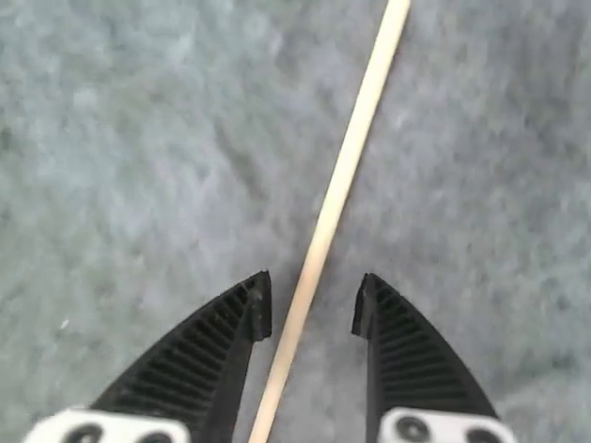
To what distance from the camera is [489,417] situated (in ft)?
0.25

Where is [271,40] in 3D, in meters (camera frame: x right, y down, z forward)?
(-0.007, -0.048, 0.114)

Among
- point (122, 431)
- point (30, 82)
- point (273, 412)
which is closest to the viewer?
point (122, 431)

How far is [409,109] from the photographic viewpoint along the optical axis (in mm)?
122

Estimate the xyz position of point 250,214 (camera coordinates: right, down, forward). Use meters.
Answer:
(-0.013, -0.002, 0.125)

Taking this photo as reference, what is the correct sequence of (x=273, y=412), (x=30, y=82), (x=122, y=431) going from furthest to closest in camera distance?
(x=273, y=412), (x=30, y=82), (x=122, y=431)

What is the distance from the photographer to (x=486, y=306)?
14.0 cm

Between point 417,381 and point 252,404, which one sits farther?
point 252,404

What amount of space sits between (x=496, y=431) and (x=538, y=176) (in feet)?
0.28

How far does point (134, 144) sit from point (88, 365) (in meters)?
0.07

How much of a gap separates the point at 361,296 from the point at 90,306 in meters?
0.08

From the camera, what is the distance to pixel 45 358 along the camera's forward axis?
13.0 centimetres

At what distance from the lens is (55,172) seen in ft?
0.39

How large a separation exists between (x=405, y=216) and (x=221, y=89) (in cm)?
6.6

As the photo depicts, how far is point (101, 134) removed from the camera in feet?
0.38

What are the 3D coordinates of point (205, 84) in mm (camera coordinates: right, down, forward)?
(-24, -37, 115)

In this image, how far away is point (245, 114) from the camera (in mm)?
118

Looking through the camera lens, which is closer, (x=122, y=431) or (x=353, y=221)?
(x=122, y=431)

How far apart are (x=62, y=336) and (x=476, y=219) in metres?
0.13

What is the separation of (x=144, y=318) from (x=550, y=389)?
0.14m

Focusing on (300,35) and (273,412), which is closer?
(300,35)

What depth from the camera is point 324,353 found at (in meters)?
0.14

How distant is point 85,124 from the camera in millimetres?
115
